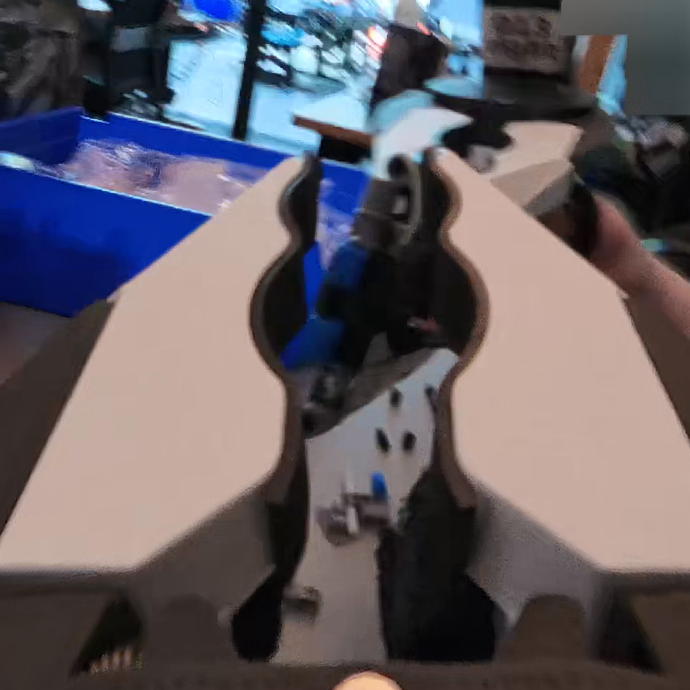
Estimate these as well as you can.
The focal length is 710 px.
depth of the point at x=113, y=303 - 9.4 cm
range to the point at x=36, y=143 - 58.1 cm
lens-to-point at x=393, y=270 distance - 15.4 cm
